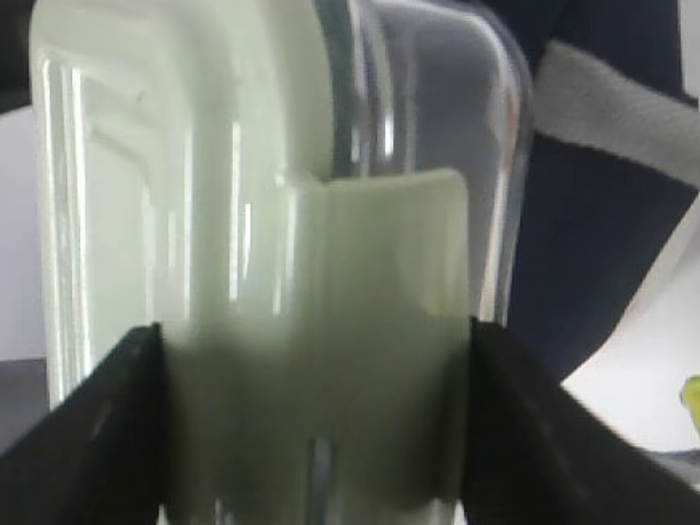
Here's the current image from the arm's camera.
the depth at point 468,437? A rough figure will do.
approximately 0.11m
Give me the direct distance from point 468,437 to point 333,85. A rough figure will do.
approximately 0.05m
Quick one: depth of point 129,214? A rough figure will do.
approximately 0.12m
